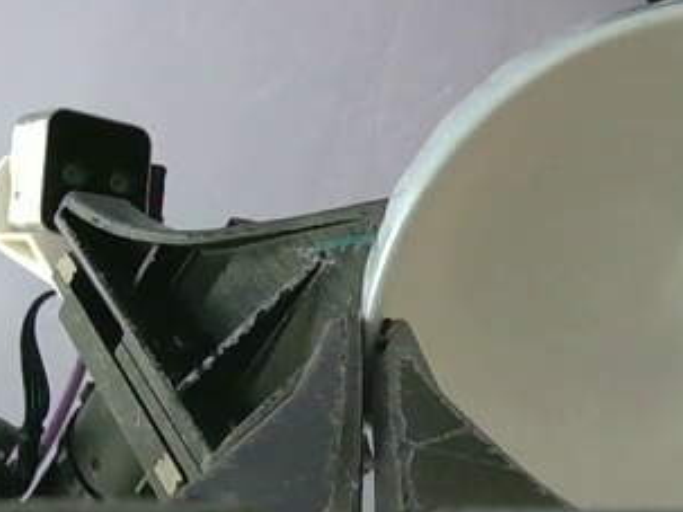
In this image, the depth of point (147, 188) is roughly 313 mm.
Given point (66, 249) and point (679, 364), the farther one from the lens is point (66, 249).
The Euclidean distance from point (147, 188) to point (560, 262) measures 181 mm.
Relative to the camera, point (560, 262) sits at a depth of 173 mm.
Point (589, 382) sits 181 mm from the camera.
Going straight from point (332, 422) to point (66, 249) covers 185 mm.
